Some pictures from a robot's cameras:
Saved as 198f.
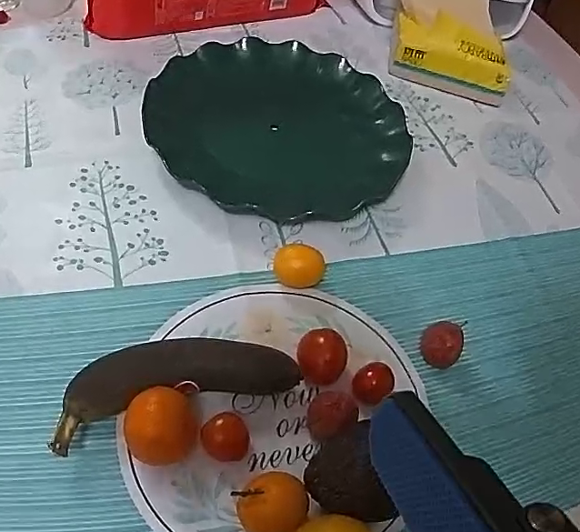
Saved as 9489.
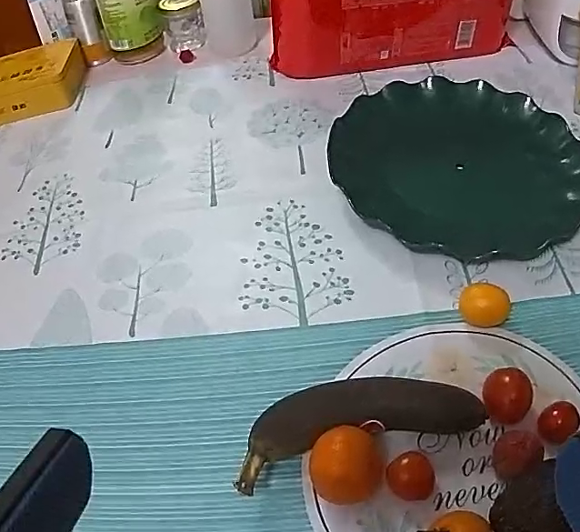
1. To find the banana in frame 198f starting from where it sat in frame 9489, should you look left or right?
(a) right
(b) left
(b) left
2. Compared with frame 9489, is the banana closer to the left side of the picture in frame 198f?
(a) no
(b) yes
(b) yes
